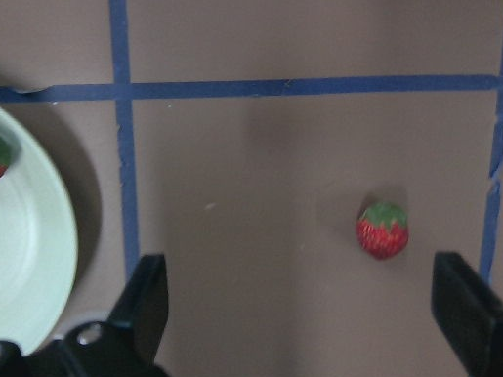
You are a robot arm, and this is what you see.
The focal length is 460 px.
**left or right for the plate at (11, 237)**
Left.

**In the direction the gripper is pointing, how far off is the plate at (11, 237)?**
11.3 cm.

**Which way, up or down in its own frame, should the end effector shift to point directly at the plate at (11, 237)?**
Down.

